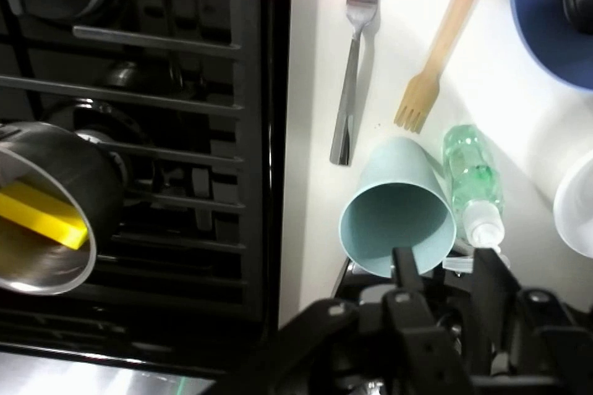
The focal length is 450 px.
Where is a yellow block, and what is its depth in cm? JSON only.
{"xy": [40, 213], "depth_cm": 43.6}
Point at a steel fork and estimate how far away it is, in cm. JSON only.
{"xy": [349, 101], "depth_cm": 41.8}
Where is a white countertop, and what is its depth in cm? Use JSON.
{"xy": [313, 204], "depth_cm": 49.0}
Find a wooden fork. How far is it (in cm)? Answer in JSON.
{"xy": [422, 93], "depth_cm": 41.5}
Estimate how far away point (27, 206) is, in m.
0.43
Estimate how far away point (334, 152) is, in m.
0.45
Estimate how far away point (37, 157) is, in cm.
36.1
